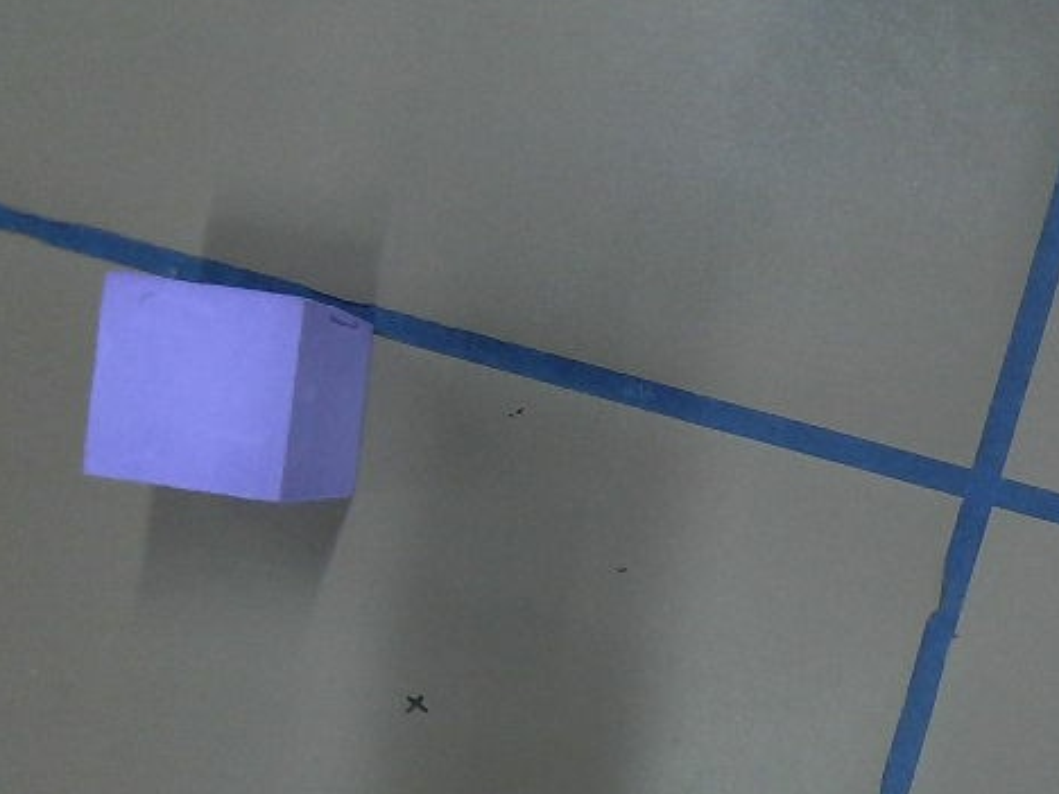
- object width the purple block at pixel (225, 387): 7.9 centimeters
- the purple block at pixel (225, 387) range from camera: 30.0 centimeters
